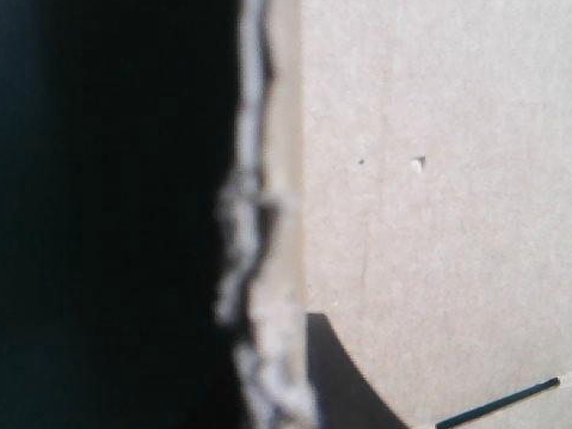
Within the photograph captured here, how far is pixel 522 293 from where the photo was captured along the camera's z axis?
19.5 cm

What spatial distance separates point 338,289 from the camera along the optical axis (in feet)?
0.536

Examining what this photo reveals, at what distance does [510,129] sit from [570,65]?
27 mm

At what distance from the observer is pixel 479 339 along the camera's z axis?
193mm

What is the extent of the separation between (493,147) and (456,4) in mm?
43

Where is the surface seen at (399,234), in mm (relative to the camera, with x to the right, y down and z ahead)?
(32, 6, 167)

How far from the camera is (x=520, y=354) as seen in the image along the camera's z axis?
203 mm

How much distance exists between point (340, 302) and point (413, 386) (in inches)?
1.73

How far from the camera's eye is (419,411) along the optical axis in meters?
0.191

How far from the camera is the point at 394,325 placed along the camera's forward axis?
0.578 feet

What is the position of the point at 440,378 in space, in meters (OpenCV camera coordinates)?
(0.049, 0.052, 0.191)

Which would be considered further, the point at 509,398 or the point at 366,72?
the point at 509,398

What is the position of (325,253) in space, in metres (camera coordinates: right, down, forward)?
(0.011, 0.011, 0.158)

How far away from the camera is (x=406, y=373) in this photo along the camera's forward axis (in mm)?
184

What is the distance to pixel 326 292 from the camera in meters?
0.162

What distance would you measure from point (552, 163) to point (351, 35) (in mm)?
83

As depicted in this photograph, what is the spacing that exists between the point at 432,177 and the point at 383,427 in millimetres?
100

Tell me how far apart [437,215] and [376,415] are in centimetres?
9.9

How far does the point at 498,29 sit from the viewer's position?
0.160 m

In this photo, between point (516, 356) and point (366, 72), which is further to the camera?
point (516, 356)
